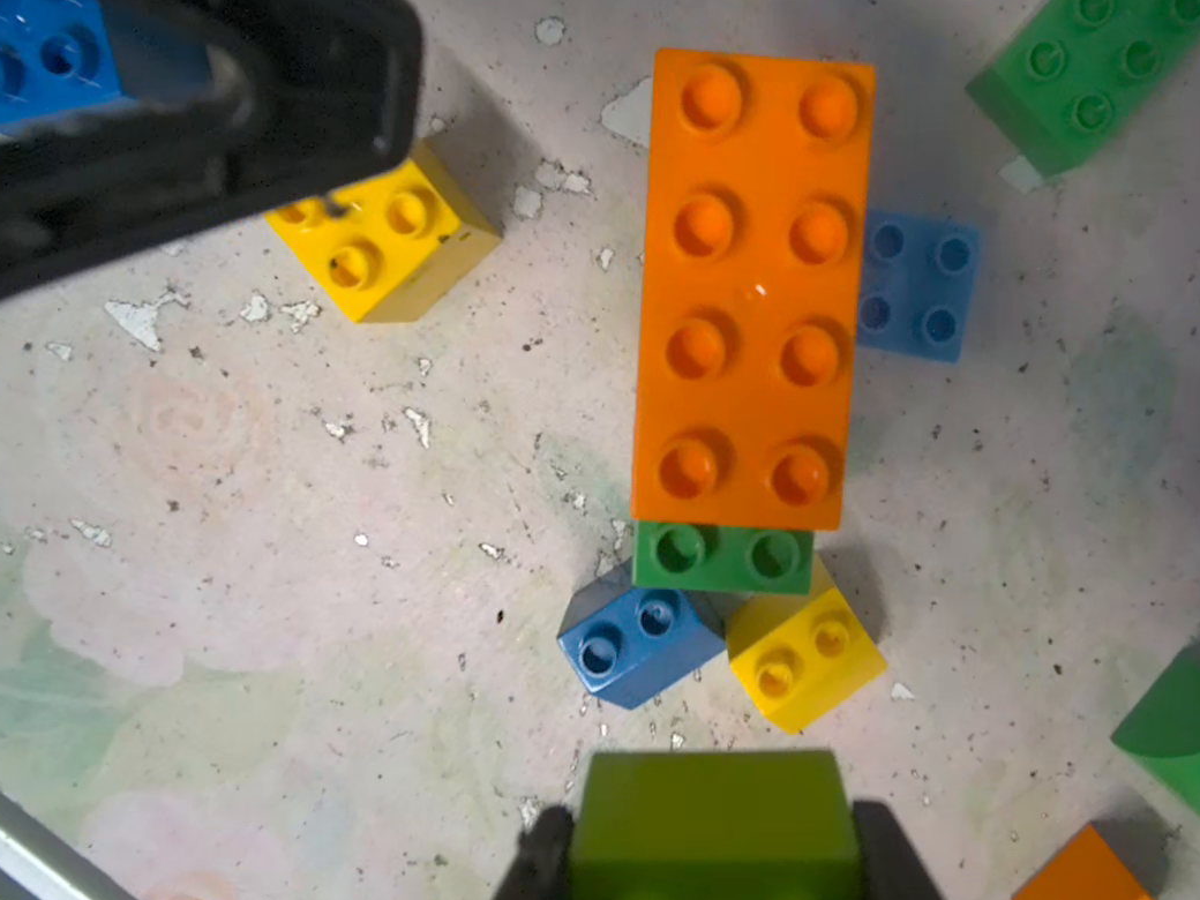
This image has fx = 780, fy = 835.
Which half of the photo could you skip when looking for the yellow brick at pixel (388, 235), right or left?
Options: right | left
right
Is the yellow brick at pixel (388, 235) the wrong answer to 'which is more to the right in this image, the yellow brick at pixel (388, 235) or the green brick at pixel (722, 556)?'
Options: no | yes
yes
Ranked by vertical place in the image, with rank 1 nearest the top edge, which of the lime brick at pixel (709, 887) or the orange brick at pixel (747, 287) has the higher-numbered rank?
Options: the lime brick | the orange brick
the lime brick
Of the green brick at pixel (722, 556) and the lime brick at pixel (709, 887), is the green brick at pixel (722, 556) the one that isn't nearer the camera?
Options: no | yes
yes
